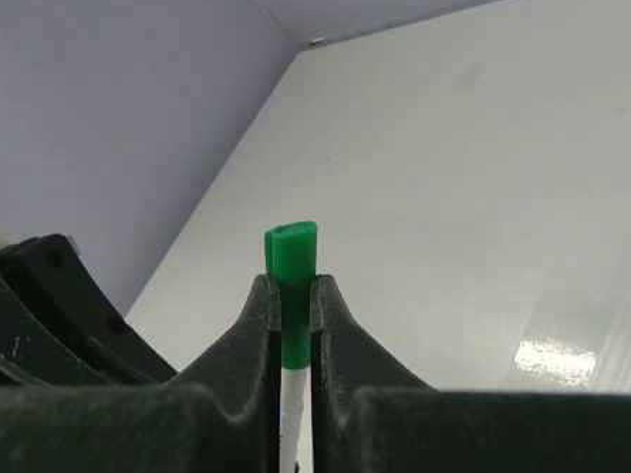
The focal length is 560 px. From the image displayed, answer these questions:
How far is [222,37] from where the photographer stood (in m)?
0.827

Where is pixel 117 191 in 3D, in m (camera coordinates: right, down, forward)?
(-0.271, -0.062, 0.755)

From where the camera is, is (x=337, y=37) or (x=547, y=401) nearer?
(x=547, y=401)

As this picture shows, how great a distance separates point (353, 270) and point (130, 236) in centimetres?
40.2

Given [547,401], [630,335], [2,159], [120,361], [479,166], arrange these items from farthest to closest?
[2,159], [479,166], [630,335], [120,361], [547,401]

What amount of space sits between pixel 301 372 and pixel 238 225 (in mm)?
560

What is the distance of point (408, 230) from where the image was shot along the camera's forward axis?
1.580 feet

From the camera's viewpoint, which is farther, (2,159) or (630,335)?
(2,159)

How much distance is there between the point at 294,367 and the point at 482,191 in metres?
0.354

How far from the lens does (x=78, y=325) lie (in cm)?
19.0

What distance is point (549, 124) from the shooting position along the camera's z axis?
44.7 cm

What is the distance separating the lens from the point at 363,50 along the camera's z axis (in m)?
0.735

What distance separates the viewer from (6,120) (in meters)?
0.662

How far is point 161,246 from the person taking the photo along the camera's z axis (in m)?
0.804

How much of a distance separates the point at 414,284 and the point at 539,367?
0.125 meters

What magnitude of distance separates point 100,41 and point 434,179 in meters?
0.491

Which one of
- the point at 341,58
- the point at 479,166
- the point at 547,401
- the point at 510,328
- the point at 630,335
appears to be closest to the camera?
the point at 547,401

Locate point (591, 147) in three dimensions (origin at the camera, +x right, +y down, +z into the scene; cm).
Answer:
(20.2, -6.5, 40.9)

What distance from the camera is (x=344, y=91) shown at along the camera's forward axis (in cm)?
70.1

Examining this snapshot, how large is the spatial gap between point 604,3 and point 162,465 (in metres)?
0.566

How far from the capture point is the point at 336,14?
2.620 feet

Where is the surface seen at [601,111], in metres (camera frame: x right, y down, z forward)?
(0.215, -0.094, 0.420)
